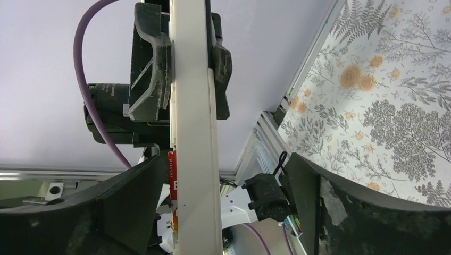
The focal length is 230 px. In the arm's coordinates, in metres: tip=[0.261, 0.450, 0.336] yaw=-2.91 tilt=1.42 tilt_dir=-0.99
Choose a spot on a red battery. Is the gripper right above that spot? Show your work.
Red battery: pixel (172, 172)
Where the gripper would land: right of the picture
Error right in the picture: about 0.014 m, after correcting for the viewing angle (in raw pixels, the point is left of the landing spot)
Error up in the picture: about -0.012 m
Picture right, in the arm's axes = (cos(yaw), sin(yaw)) = (cos(-2.91), sin(-2.91)) = (-0.973, -0.230)
Picture up, in the arm's axes = (-sin(yaw), cos(yaw)) = (0.230, -0.973)
Move = error right * picture right + error up * picture up = 0.014 * (-0.973, -0.230) + (-0.012) * (0.230, -0.973) = (-0.016, 0.008) m
Target = tip + move = (0.261, 0.450) + (-0.016, 0.008) = (0.245, 0.458) m
Length of the move = sqrt((-0.016)^2 + 0.008^2) = 0.018 m
Lined up (within 0.02 m)? 0.018 < 0.02, so yes
